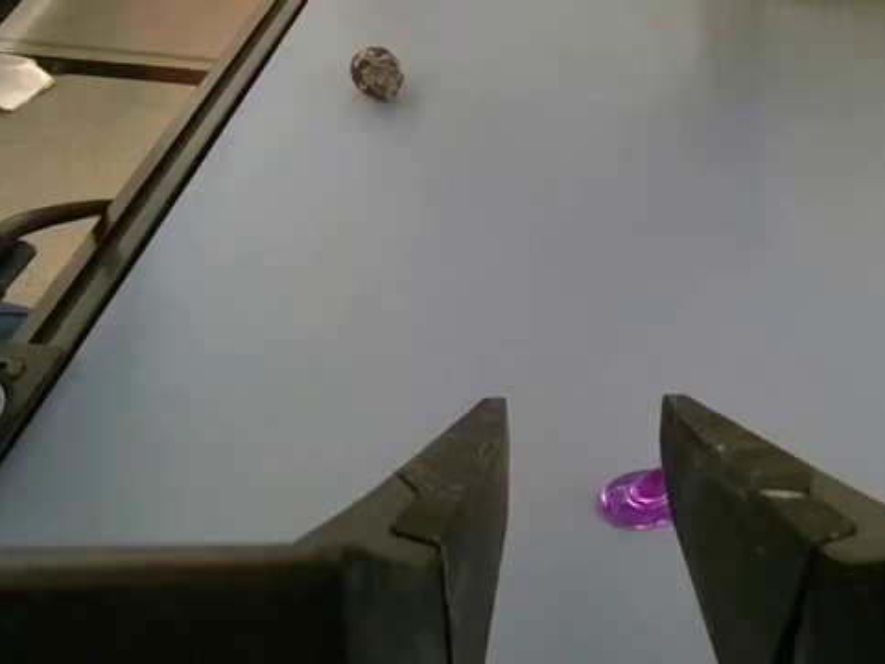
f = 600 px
Do we move right or left to line up with the small purple trinket?
right
